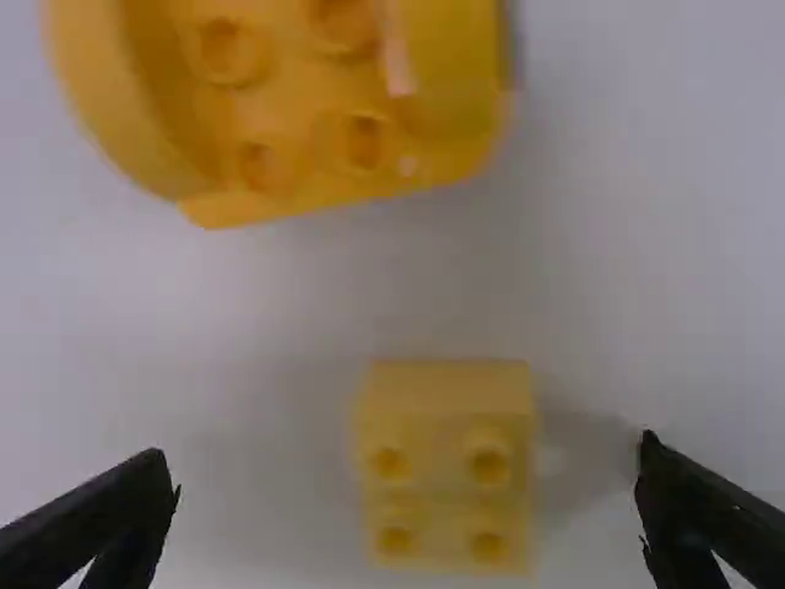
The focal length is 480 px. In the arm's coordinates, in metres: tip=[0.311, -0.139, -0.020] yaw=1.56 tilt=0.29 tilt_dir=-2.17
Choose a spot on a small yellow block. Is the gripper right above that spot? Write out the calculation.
Small yellow block: pixel (447, 477)
Where the gripper would land: (405, 473)
Gap right in the image ≈ 0.010 m
Gap up in the image ≈ 0.006 m
Image right, in the arm's axes = (cos(yaw), sin(yaw)) = (cos(1.56), sin(1.56)) = (0.011, 1.000)
Image up, in the arm's axes = (-sin(yaw), cos(yaw)) = (-1.000, 0.011)
Move = gap right × image right + gap up × image up = 0.010 × (0.011, 1.000) + 0.006 × (-1.000, 0.011) = (-0.006, 0.010) m
New position = tip + move = (0.311, -0.139) + (-0.006, 0.010) = (0.305, -0.129) m
Length of the move = √((-0.006)² + 0.010²) = 0.012 m
Lined up (within 0.02 m)? 0.012 < 0.02, so yes
